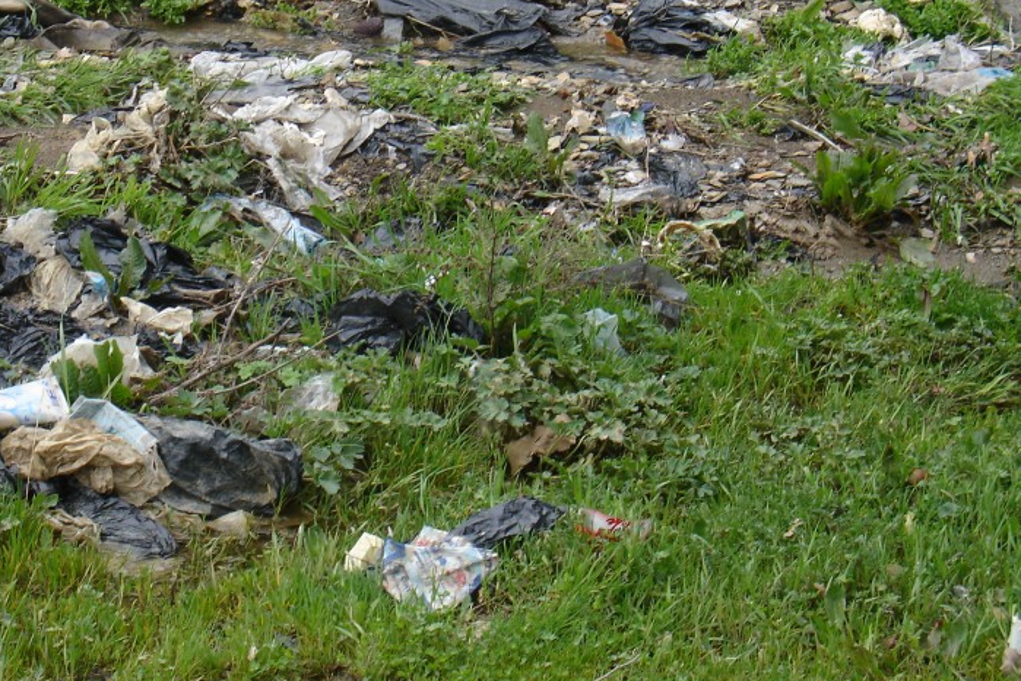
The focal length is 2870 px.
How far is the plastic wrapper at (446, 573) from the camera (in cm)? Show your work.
Edge pixels: (381, 563), (497, 563)
Actual size ≈ 25.2 cm
Size in the image = 497 − 381 = 116 px
Depth = focal length × actual size ÷ size in the image = 2870 × 25.2 ÷ 116 = 623.5 cm
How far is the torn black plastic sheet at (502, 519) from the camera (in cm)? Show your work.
Edge pixels: (462, 537), (558, 506)
Actual size ≈ 22.9 cm
Size in the image = √((558 − 462)² + (537 − 506)²) = 101 px
Depth = focal length × actual size ÷ size in the image = 2870 × 22.9 ÷ 101 = 650.7 cm
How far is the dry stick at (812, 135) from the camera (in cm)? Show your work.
Edge pixels: (787, 119), (844, 151)
Actual size ≈ 24.6 cm
Size in the image = √((844 − 787)² + (151 − 119)²) = 65 px
Depth = focal length × actual size ÷ size in the image = 2870 × 24.6 ÷ 65 = 1086.2 cm
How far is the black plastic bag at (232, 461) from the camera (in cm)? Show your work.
Edge pixels: (142, 423), (302, 456)
Actual size ≈ 38.0 cm
Size in the image = √((302 − 142)² + (456 − 423)²) = 163 px
Depth = focal length × actual size ÷ size in the image = 2870 × 38.0 ÷ 163 = 669.1 cm
